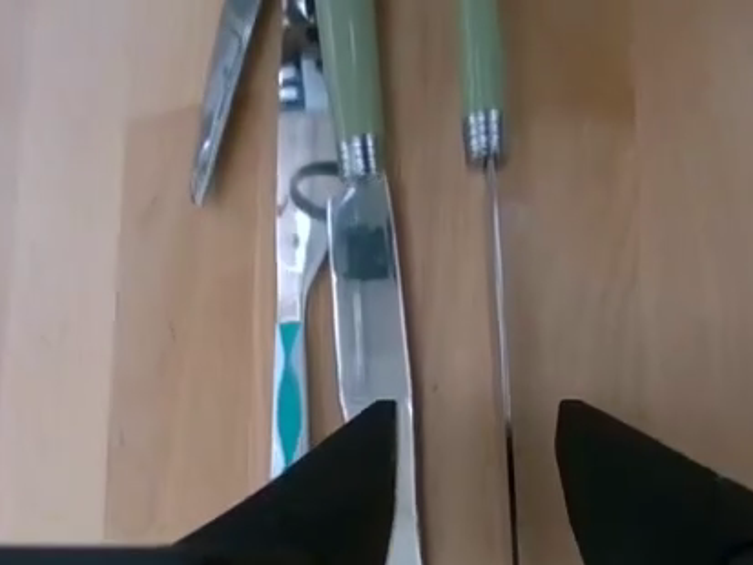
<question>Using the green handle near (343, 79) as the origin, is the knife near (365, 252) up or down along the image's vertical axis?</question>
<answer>Down</answer>
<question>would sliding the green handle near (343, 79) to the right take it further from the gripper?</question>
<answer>No</answer>
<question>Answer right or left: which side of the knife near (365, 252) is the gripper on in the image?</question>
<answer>Right</answer>
